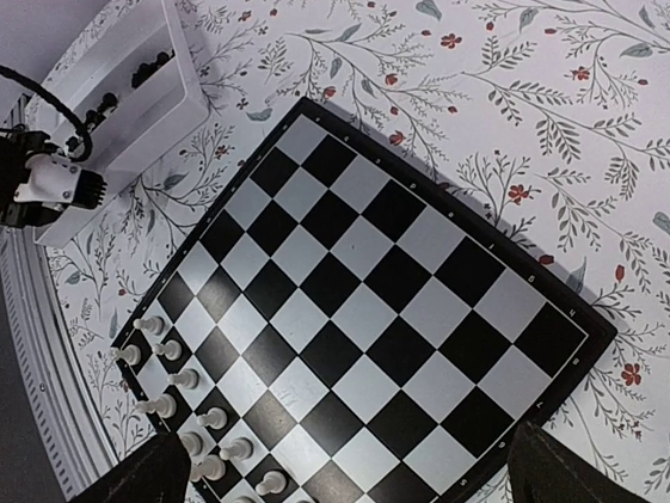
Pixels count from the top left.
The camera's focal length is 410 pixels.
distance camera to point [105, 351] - 35.1 cm
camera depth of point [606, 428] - 19.3 cm
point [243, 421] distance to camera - 26.2 cm
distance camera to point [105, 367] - 34.8 cm
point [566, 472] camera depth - 6.6 cm
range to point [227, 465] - 25.9 cm
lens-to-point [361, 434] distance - 23.2 cm
